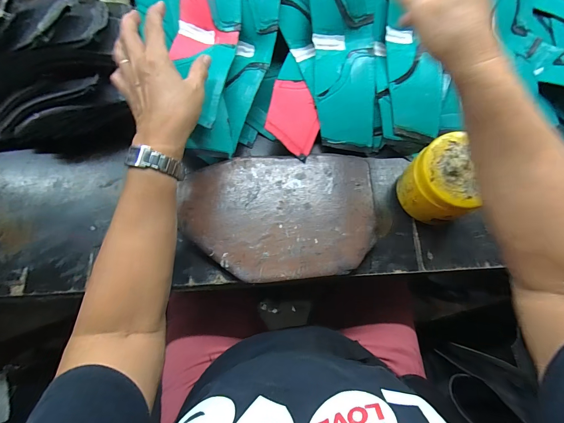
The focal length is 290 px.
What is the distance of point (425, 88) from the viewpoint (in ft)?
1.343

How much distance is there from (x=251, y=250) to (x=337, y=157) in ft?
0.596

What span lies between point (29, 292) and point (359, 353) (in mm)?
447

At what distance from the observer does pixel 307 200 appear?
15.61 inches

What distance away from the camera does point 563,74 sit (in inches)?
16.28

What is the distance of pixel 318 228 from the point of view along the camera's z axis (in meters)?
0.384

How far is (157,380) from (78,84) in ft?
1.181

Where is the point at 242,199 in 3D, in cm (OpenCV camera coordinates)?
(-5.4, -1.6, 39.6)

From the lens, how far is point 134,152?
0.959ft

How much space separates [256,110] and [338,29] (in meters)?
0.159

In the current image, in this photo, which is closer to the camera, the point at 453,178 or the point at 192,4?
the point at 453,178

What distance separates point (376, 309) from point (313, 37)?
0.445m

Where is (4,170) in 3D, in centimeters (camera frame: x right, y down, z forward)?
(-40.3, -6.0, 42.0)

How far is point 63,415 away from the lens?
0.202m

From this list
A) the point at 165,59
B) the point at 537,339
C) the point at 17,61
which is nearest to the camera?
the point at 537,339

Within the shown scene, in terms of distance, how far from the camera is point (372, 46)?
410mm

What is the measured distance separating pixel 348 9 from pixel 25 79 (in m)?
0.417

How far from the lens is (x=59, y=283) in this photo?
0.386 m

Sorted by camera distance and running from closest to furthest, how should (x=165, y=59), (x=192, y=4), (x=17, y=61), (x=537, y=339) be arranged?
(x=537, y=339), (x=165, y=59), (x=17, y=61), (x=192, y=4)

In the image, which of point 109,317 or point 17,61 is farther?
point 17,61

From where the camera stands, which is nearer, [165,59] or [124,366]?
[124,366]

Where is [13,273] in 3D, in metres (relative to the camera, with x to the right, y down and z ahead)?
(-0.360, 0.083, 0.388)

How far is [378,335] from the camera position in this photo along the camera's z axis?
18.45 inches
